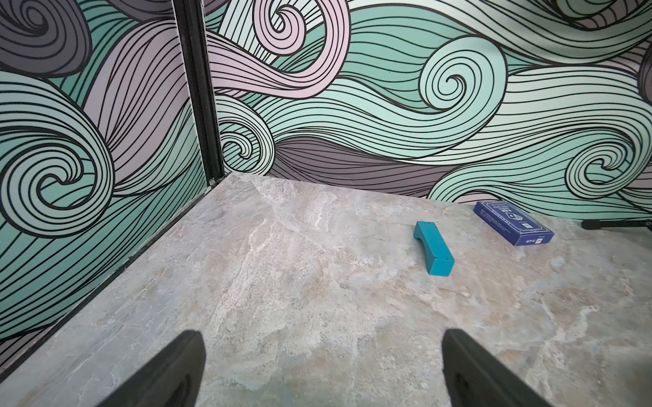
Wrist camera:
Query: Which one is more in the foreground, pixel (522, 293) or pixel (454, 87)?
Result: Pixel (522, 293) is the nearer one.
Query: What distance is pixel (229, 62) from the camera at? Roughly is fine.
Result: About 44 centimeters from the camera.
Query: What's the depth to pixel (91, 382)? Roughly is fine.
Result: Estimated at 19 centimeters.
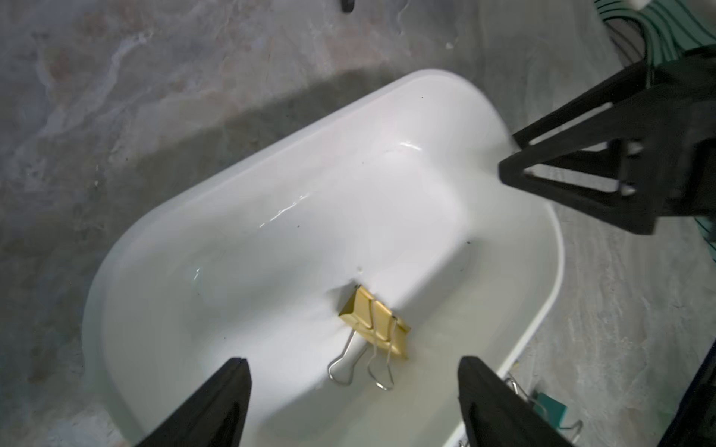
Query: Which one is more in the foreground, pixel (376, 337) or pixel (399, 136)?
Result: Pixel (376, 337) is the nearer one.
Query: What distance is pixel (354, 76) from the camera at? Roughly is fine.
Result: About 22 centimeters from the camera.
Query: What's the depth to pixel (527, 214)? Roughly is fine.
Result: Estimated at 19 centimeters.
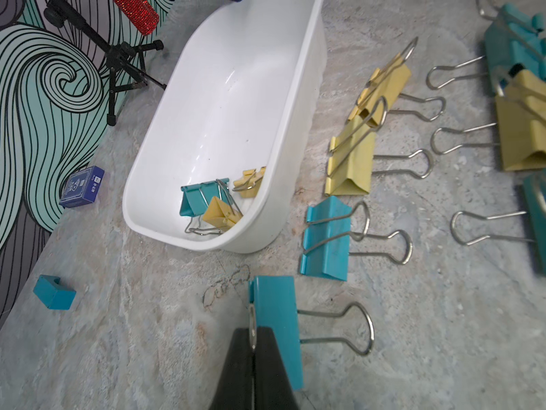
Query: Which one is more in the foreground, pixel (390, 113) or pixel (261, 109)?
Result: Pixel (390, 113) is the nearer one.
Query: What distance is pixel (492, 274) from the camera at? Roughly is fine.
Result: About 14 centimeters from the camera.
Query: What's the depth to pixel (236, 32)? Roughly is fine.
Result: Estimated at 27 centimeters.
